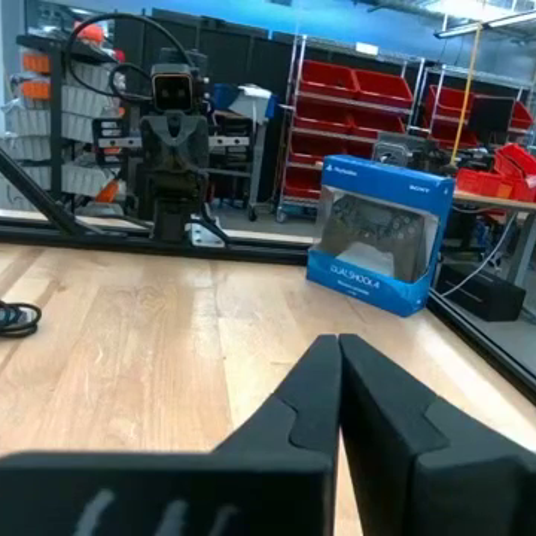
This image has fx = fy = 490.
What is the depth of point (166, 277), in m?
0.628
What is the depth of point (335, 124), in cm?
361.5
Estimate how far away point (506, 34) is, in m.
4.667
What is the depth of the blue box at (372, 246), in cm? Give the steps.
Physical size ≈ 17.4 cm
Edges: (360, 298), (391, 167)
Apparent size = √((391 − 360)² + (298 − 167)²) = 135 px
Depth = focal length × physical size / apparent size = 490 × 17.4 / 135 = 63.2 cm
